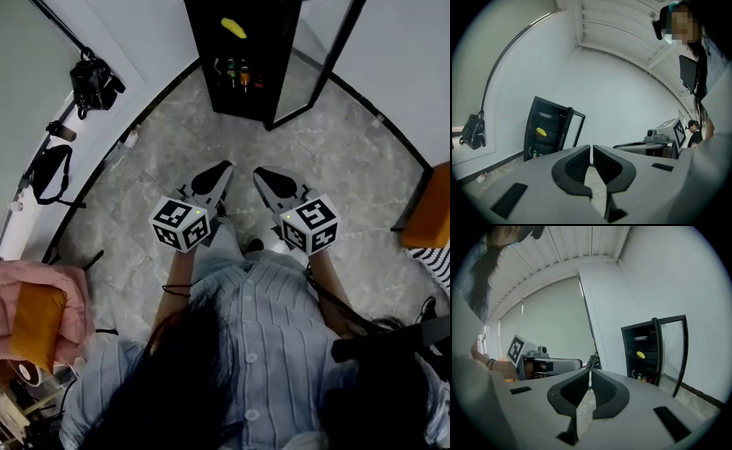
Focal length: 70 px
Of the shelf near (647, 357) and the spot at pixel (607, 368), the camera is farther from the spot at pixel (607, 368).
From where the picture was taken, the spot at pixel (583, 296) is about 1257 millimetres away.
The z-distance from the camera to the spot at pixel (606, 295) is 1098 millimetres.
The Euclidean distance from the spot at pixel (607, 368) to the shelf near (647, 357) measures 685 millimetres.
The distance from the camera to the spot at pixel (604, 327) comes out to 1113 millimetres.
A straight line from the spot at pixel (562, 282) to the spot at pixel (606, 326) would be 1542 millimetres long.
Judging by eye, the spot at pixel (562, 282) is 1268 millimetres from the camera.
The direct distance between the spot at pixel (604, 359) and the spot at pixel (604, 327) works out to 561 millimetres.
